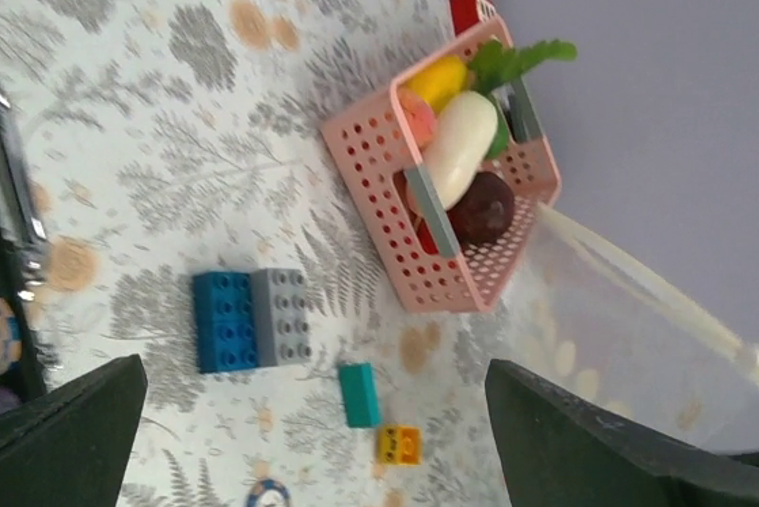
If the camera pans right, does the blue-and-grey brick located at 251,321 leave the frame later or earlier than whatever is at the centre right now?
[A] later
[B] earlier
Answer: B
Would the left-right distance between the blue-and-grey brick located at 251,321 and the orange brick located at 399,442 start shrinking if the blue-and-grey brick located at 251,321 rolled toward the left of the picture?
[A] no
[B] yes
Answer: A
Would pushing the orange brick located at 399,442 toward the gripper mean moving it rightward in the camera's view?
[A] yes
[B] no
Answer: B
